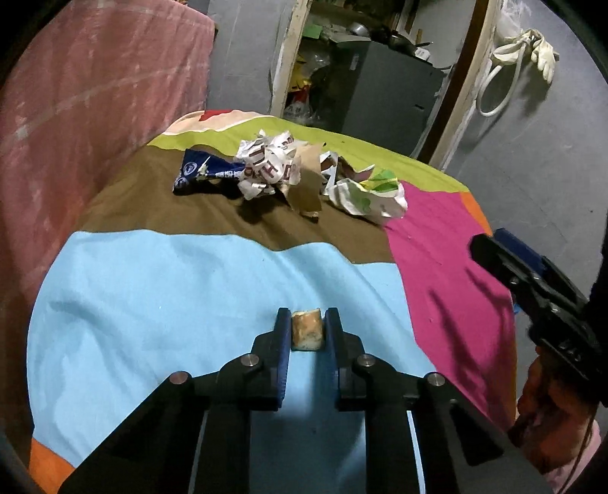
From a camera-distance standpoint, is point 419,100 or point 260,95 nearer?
point 260,95

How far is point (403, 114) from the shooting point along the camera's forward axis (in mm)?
974

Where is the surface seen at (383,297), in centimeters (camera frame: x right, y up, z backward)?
(4.9, -2.6, -13.8)

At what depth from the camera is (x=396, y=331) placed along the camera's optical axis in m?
0.115

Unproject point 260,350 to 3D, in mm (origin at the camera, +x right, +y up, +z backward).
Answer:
(-18, -38, -87)

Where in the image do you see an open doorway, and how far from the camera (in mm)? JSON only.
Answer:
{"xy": [372, 76], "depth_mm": 815}

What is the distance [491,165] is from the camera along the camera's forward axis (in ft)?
2.132

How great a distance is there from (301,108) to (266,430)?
1679mm

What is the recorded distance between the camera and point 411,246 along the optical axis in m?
0.184

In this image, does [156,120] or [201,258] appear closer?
[201,258]

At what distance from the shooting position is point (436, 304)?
14.9cm

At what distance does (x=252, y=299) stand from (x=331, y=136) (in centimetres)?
31.8

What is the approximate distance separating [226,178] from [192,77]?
419mm

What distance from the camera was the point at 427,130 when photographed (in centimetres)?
102.7

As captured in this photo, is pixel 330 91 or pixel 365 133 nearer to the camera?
pixel 365 133

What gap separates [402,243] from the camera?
183 millimetres

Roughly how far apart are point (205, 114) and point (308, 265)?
341mm

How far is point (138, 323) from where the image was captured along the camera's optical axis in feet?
0.300

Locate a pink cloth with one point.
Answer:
[95, 106]
